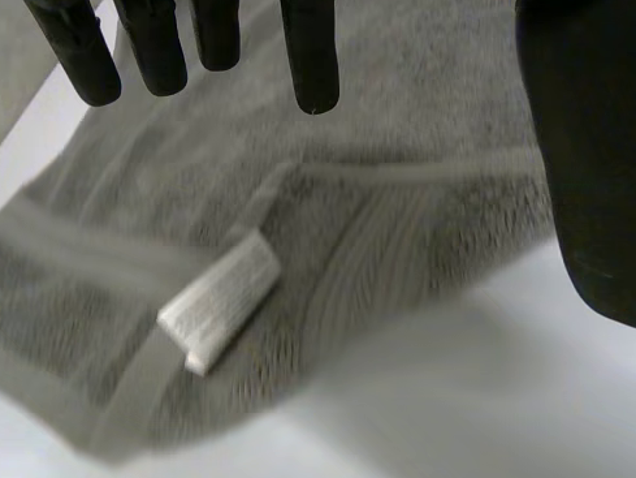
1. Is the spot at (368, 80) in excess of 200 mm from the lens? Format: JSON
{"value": true}
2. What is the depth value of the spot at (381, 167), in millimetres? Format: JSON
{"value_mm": 220}
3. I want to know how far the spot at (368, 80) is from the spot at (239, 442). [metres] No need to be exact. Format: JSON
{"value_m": 0.17}
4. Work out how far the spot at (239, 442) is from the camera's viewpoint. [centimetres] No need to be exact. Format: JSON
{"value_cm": 21}
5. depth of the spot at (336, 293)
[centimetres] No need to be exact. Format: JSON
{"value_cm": 20}
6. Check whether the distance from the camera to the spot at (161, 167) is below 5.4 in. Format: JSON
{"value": false}
